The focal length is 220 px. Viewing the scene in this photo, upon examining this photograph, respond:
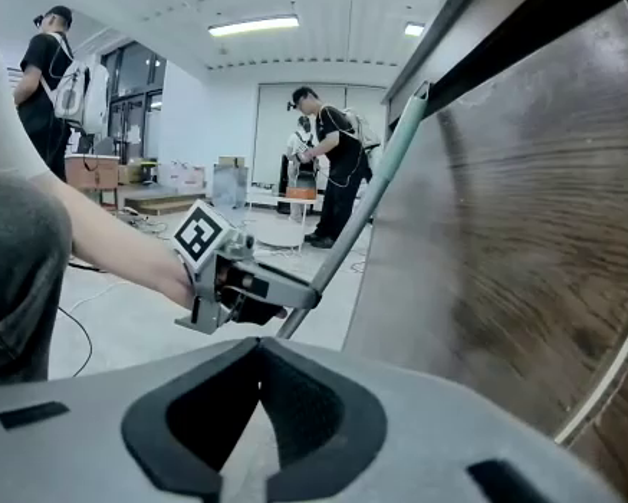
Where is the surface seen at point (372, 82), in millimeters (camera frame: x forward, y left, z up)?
(3544, -1296, 3146)

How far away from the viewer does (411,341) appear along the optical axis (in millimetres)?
224

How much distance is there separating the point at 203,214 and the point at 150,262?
0.106 meters

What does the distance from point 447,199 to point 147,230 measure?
90.29 inches

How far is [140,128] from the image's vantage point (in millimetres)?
4157

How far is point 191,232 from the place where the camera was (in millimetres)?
228

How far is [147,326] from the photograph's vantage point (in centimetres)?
66.1

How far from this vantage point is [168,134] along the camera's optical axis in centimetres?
390.5

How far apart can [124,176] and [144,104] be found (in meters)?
2.326

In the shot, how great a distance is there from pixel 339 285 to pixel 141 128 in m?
6.564

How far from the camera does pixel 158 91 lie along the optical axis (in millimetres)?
3861

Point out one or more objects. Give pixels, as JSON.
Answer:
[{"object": "handle", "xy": [362, 216]}]

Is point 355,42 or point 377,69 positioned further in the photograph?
point 377,69

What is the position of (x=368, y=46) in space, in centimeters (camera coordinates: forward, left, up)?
(276.6, -110.9, 326.8)

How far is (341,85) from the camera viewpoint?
369.0 centimetres

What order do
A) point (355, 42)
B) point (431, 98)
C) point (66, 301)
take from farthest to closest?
point (355, 42) > point (66, 301) > point (431, 98)

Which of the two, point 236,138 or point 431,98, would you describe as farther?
point 236,138

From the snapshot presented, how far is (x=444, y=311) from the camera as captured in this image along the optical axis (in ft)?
0.591
